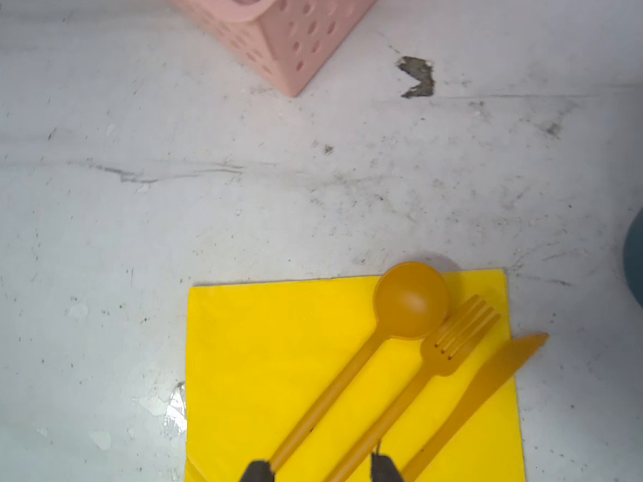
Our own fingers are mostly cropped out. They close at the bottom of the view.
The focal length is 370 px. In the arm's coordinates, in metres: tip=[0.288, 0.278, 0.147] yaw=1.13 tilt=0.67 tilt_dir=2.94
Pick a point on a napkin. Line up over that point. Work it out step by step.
Napkin: pixel (251, 347)
Spot straight below the gripper: (350, 398)
Error right in the image ≈ -0.063 m
Error up in the image ≈ 0.028 m
Image right, in the arm's axes = (cos(yaw), sin(yaw)) = (cos(1.13), sin(1.13)) = (0.427, 0.904)
Image up, in the arm's axes = (-sin(yaw), cos(yaw)) = (-0.904, 0.427)
Move = error right × image right + error up × image up = -0.063 × (0.427, 0.904) + 0.028 × (-0.904, 0.427) = (-0.052, -0.045) m
Goal = tip + move = (0.288, 0.278) + (-0.052, -0.045) = (0.236, 0.233) m
Length of the move = √((-0.052)² + (-0.045)²) = 0.069 m
Lined up to begin with (within 0.02 m)? 0.069 ≥ 0.02, so no
